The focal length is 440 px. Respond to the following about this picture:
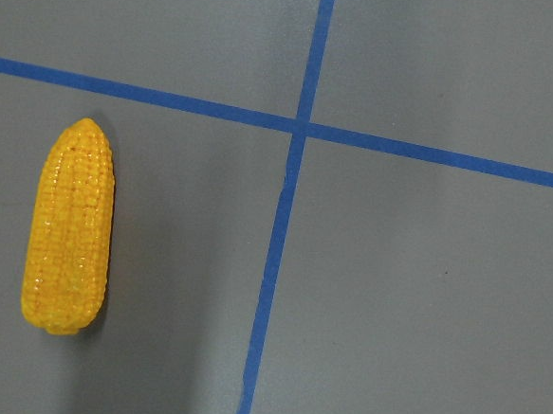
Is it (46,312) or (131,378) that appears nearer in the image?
(46,312)

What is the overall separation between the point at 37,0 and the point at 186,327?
0.815ft

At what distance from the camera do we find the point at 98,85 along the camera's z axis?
30.6cm

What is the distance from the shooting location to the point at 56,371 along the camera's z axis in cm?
30.6

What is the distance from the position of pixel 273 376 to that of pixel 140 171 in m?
0.172

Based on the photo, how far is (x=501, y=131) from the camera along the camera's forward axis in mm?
313

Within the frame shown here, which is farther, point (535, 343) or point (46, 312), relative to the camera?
point (535, 343)

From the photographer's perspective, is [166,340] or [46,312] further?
[166,340]

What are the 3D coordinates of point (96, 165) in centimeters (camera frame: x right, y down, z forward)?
(-11.3, -2.6, 27.7)

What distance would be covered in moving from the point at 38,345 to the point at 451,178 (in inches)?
12.36

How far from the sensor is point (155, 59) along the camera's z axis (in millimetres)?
306

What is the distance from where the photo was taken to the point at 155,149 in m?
0.307

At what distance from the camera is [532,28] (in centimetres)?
31.3

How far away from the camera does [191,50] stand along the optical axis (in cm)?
30.7

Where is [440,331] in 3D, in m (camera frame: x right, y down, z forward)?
(0.118, 0.090, 0.312)

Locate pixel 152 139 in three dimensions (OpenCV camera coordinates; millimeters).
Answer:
(-86, -47, 307)

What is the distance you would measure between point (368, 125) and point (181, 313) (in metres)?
0.187

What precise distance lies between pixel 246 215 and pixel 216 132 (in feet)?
0.203

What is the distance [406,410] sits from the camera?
1.021 feet

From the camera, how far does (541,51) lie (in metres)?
0.314

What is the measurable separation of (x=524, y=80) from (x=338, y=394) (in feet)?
0.865
